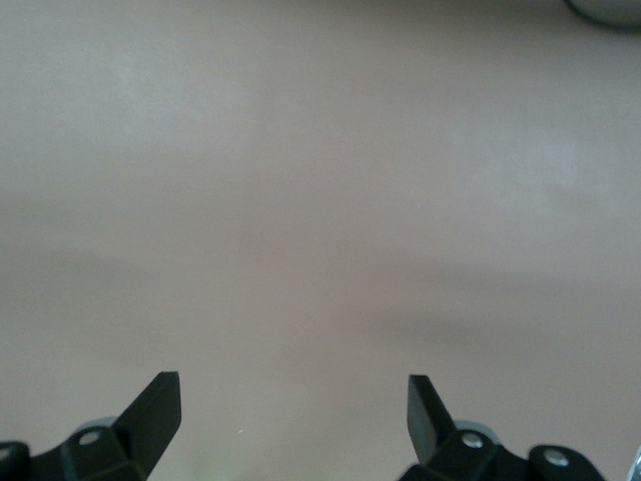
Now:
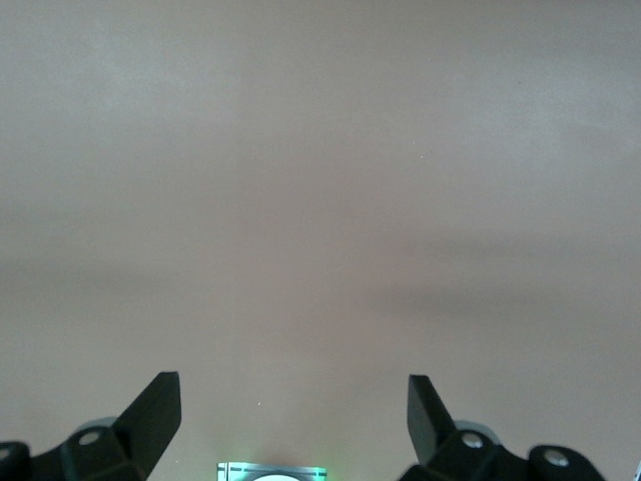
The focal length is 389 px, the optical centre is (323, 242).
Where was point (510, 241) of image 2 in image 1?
[496, 290]
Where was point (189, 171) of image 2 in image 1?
[197, 199]
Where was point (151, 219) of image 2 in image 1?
[155, 241]
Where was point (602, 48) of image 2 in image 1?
[589, 121]
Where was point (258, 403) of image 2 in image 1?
[241, 429]
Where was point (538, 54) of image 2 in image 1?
[532, 121]
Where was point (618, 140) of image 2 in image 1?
[601, 205]
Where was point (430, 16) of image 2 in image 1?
[435, 78]
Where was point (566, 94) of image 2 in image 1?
[555, 159]
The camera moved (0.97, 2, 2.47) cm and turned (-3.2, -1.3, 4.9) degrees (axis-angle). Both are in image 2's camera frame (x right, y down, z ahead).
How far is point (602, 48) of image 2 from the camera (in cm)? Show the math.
Same point in image 1: (589, 121)
Lens distortion: small
Without the rotation = (589, 121) rotated by (3.2, 1.3, -4.9) degrees = (595, 71)
Disparity in y = 71 − 48 = 23 px
Pixels from centre = 71 − 242 = -171 px
Depth = (focal length × move down − pixels from centre × move ahead) / disparity = (389 × 2 − (-171) × 2.47) / 23 = (778 − (-422.37)) / 23 = 1200.37 / 23 = 52.2 cm
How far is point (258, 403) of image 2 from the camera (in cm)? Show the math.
Same point in image 1: (241, 429)
Lens distortion: small
Without the rotation = (241, 429) rotated by (3.2, 1.3, -4.9) degrees = (267, 408)
Disparity in x = 267 − 258 = 9 px, too small to triangulate
Depth ≈ 64.9 cm
